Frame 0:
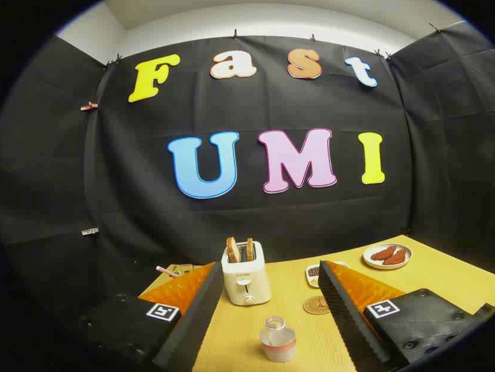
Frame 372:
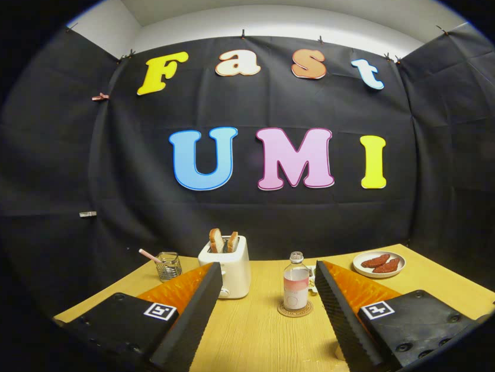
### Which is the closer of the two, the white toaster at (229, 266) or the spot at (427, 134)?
The white toaster at (229, 266)

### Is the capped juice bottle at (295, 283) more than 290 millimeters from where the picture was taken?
Yes

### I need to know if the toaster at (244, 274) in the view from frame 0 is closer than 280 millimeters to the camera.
No

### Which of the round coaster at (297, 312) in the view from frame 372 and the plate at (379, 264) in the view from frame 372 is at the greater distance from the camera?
The plate

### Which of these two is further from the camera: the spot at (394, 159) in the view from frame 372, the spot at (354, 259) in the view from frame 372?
The spot at (394, 159) in the view from frame 372

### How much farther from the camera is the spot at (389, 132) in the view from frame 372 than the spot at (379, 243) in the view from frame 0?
109 millimeters

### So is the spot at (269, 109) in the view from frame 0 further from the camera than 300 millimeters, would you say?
Yes

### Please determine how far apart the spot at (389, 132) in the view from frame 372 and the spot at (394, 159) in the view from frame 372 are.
Approximately 179 millimeters

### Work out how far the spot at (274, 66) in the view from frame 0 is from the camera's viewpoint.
Approximately 803 millimeters

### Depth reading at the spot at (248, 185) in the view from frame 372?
Approximately 806 millimeters

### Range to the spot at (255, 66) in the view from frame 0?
Approximately 798 millimeters

